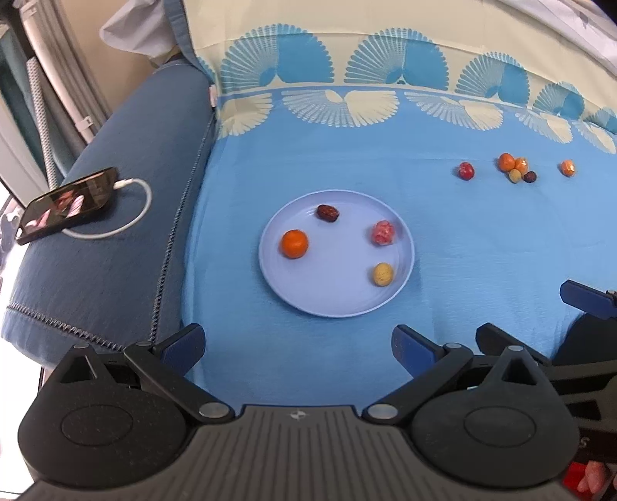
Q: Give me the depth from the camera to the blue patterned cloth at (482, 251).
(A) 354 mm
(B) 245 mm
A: A
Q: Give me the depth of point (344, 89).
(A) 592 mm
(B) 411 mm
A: A
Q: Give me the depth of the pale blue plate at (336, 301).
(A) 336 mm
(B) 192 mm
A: A
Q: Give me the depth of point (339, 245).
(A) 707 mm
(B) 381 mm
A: B
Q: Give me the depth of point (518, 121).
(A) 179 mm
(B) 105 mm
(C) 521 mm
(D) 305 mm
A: C
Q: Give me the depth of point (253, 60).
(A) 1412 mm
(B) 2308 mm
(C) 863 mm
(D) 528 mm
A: D
